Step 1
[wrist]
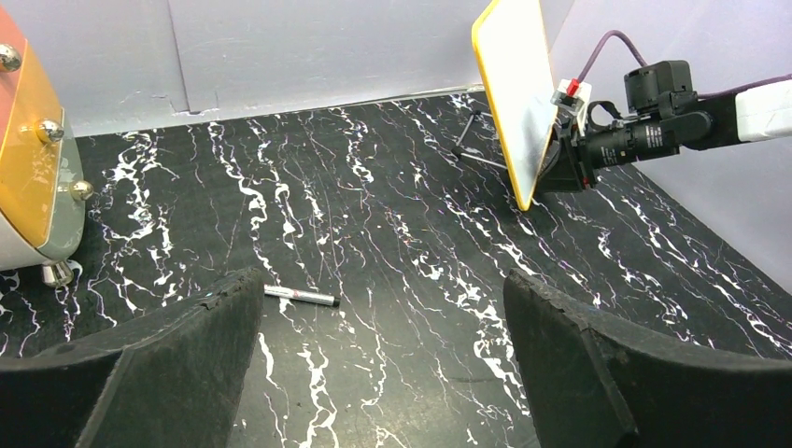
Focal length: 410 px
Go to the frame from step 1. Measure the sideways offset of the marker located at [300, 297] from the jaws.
9.7 cm to the left
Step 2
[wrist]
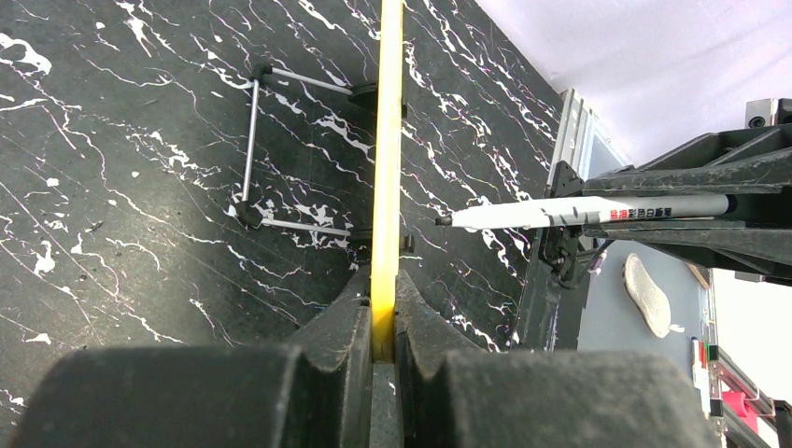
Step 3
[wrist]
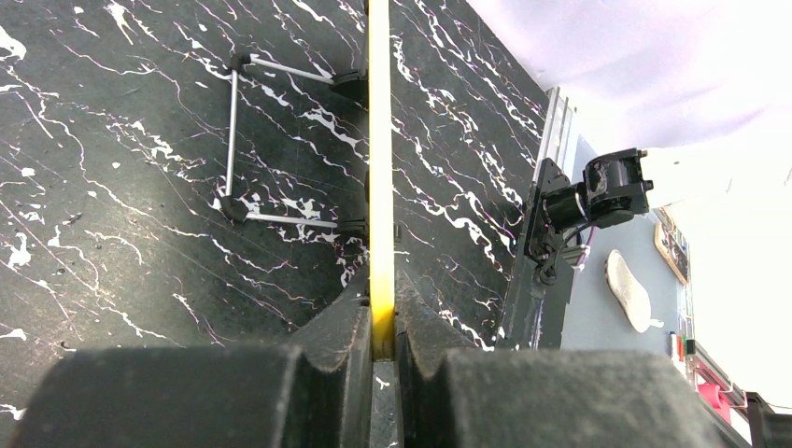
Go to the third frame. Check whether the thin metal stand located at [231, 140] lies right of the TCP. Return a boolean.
false
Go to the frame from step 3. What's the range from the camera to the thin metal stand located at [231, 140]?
34.4 cm
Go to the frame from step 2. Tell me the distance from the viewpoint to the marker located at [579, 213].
14.1 cm
